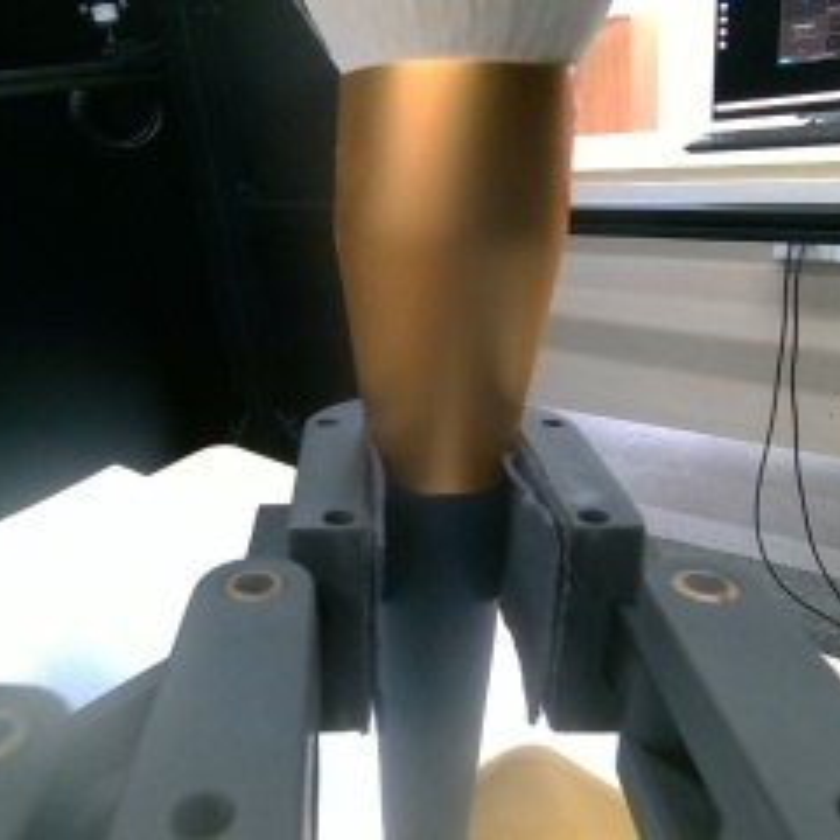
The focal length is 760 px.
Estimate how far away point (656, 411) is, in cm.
144.9
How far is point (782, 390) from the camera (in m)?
1.285
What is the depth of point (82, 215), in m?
1.310
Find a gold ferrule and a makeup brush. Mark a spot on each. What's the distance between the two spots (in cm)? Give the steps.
Gold ferrule: at (453, 127), depth ≈ 7.3 cm
Makeup brush: at (446, 253), depth ≈ 7.8 cm
Difference in the image plane ≈ 1.1 cm
Depth difference = 7.8 - 7.3 = 0.5 cm
Distance = √(difference in the image plane² + depth difference²) = √(1.1² + 0.5²) = 1.2 cm
